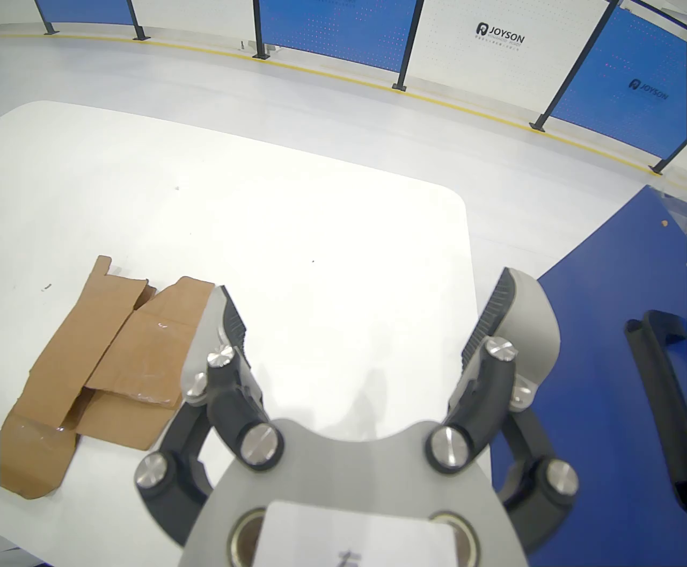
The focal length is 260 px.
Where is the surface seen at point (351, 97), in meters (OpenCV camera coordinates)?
(-0.031, -1.704, 2.455)

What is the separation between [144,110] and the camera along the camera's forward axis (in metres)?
1.770

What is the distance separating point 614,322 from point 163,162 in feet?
2.110

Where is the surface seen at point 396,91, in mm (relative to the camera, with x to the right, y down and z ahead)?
(450, -1947, 2711)

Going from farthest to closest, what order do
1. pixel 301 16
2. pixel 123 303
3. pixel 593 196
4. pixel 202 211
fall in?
pixel 301 16 > pixel 593 196 > pixel 202 211 > pixel 123 303

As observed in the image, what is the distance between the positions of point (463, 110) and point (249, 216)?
10.172 ft

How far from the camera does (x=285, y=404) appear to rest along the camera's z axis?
0.806ft

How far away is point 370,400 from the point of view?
26.1 cm

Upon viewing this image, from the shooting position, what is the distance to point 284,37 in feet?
8.359

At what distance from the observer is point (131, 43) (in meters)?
2.652

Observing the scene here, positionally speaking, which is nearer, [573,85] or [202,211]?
[202,211]

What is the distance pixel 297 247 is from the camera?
0.363 metres

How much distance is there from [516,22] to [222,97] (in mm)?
2504

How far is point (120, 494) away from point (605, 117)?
3671 mm

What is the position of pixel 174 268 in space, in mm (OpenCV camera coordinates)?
(-226, -7, 312)

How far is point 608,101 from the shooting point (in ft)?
7.142

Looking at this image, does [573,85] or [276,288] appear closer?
[276,288]

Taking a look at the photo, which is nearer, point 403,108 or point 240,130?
point 240,130

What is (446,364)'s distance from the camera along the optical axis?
29.7cm

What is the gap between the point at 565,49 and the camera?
2.012 metres

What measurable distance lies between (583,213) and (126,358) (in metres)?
2.664

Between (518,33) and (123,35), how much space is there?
172.35 inches

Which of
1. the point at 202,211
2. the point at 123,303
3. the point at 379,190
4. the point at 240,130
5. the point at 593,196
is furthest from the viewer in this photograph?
the point at 593,196
